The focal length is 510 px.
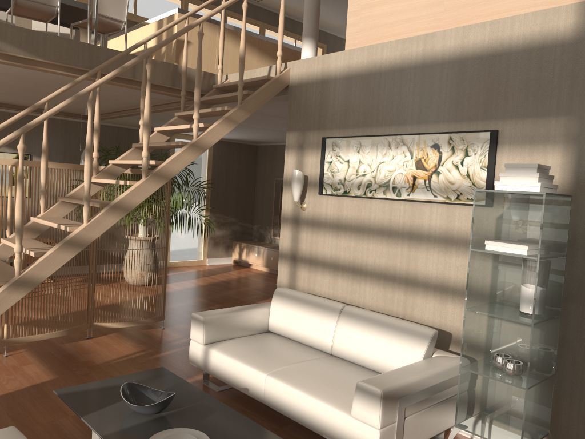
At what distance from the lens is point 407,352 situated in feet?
10.3

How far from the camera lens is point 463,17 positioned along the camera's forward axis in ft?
11.8

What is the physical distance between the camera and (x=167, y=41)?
3802mm

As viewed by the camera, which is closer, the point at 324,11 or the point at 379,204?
the point at 379,204

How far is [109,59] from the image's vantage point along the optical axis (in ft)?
14.6

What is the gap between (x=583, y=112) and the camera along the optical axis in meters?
2.86

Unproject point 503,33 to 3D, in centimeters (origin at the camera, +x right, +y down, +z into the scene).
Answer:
(133, -117, 319)

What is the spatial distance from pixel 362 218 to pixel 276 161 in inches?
235

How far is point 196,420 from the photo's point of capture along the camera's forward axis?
2.66m

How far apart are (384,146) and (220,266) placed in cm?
624

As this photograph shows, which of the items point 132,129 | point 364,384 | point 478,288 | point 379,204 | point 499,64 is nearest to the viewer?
point 364,384

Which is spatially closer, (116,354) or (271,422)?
(271,422)

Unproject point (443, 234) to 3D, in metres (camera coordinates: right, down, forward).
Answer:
(1.04, 0.10, 3.49)

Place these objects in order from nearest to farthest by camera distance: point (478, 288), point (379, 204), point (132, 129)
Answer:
point (478, 288)
point (379, 204)
point (132, 129)

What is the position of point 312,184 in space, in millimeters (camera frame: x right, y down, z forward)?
(172, -302, 4424)

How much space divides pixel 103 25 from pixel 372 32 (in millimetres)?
2950

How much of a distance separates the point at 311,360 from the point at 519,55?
235 centimetres

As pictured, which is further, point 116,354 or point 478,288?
point 116,354

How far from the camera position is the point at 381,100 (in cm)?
388

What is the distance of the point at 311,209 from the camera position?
4.43 m

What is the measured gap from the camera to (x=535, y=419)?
2.56 metres

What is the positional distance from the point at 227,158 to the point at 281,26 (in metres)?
5.37

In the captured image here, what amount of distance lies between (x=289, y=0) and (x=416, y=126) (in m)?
6.96
